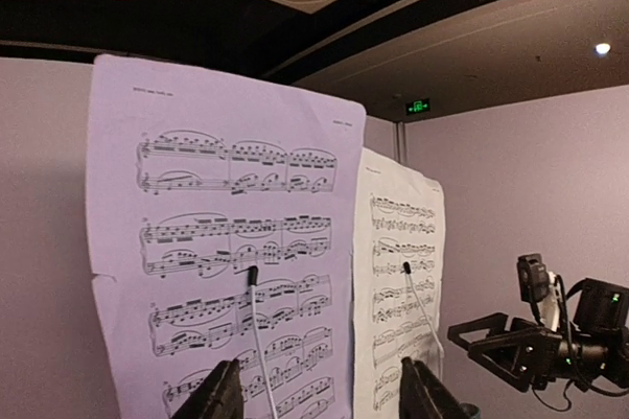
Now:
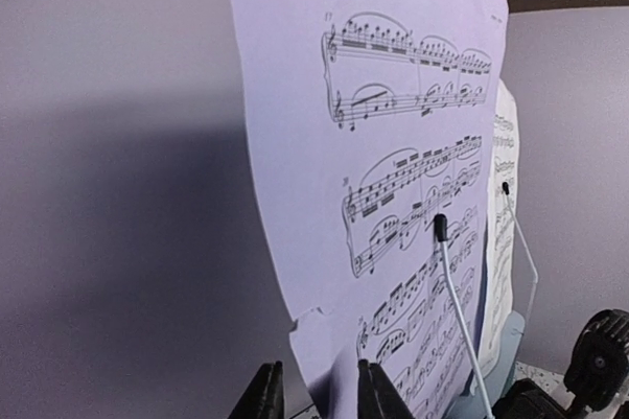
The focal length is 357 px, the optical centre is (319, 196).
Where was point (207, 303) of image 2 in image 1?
hidden
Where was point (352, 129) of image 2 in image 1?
[156, 193]
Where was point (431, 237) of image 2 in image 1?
[243, 281]
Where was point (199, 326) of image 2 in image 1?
hidden
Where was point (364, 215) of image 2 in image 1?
[158, 242]
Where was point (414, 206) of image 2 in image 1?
[219, 252]
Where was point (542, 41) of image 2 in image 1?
[515, 132]
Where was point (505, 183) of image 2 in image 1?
[407, 263]
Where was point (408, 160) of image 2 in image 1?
[212, 220]
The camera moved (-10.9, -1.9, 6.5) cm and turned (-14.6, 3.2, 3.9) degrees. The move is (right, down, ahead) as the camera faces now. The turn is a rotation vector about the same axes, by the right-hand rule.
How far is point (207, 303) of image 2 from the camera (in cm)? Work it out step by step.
Match in image 1: hidden, so can't triangulate
Estimated depth: about 58.5 cm
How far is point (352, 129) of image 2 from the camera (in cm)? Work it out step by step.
Match in image 1: (156, 193)
Lens distortion: too large to triangulate
Estimated depth: about 9.9 cm
